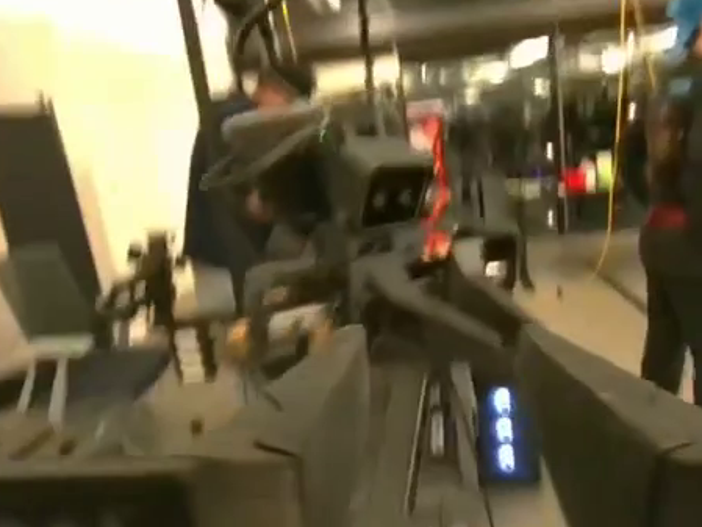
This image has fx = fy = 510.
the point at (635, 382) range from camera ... 0.07 m
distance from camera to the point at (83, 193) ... 3.43 m
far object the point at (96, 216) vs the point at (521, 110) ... the point at (521, 110)
